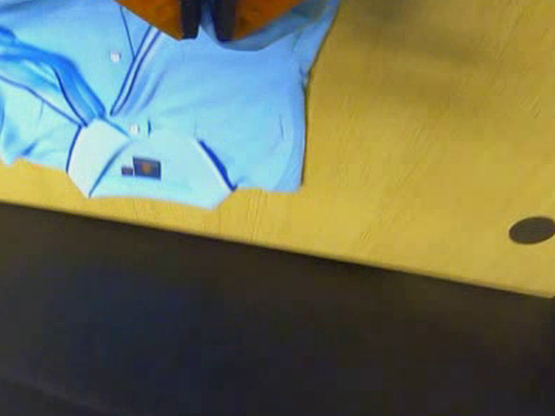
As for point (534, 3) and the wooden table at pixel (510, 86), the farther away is the wooden table at pixel (510, 86).
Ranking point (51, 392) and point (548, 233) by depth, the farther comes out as point (548, 233).
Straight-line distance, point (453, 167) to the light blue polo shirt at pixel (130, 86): 0.266 m.
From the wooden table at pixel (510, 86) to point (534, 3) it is 0.077 m.
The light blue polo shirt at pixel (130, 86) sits 0.320 m from the camera.
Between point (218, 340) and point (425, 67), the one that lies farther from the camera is point (218, 340).
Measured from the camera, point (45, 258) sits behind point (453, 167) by 0.072 m.
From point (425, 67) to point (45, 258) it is 0.410 m.
